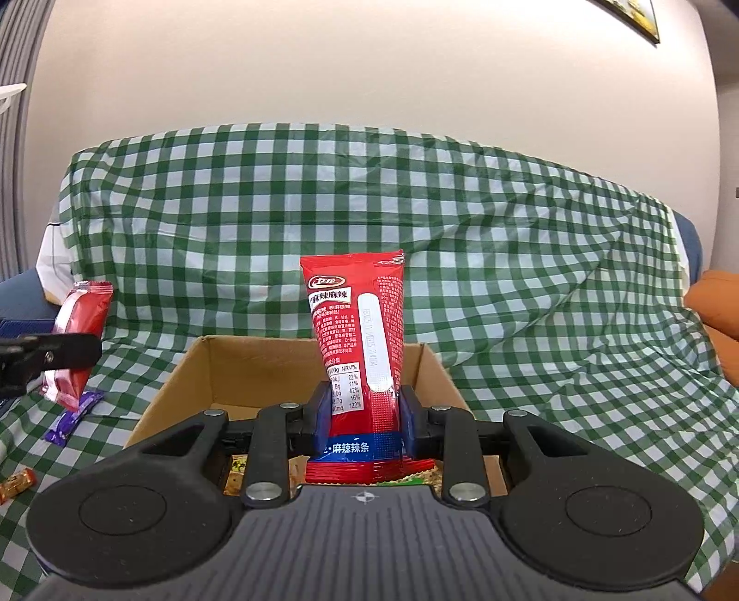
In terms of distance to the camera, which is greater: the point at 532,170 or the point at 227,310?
point at 532,170
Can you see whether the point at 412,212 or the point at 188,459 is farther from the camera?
point at 412,212
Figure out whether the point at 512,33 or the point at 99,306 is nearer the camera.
point at 99,306
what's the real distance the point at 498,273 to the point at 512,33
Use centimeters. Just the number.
73.2
